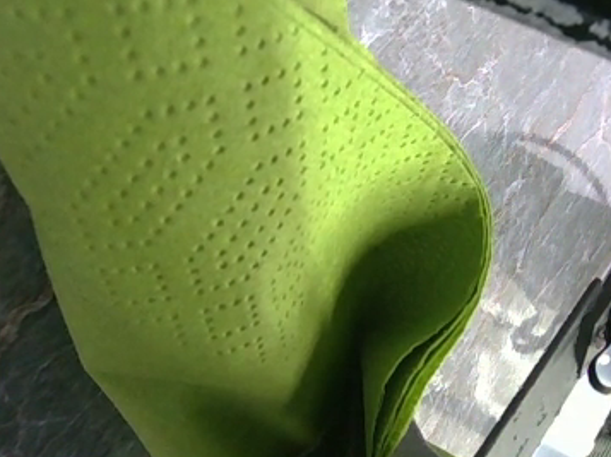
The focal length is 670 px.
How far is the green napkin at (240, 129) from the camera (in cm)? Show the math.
Actual size ~ 4.3 cm
Edges: (38, 231), (373, 63)
Apparent size = sqrt((373 - 38)**2 + (231 - 63)**2) = 375 px
Distance = focal length * actual size / apparent size = 670 * 4.3 / 375 = 7.7 cm
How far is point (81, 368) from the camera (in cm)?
9.1
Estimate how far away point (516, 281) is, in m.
0.258
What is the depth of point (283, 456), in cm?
12.1
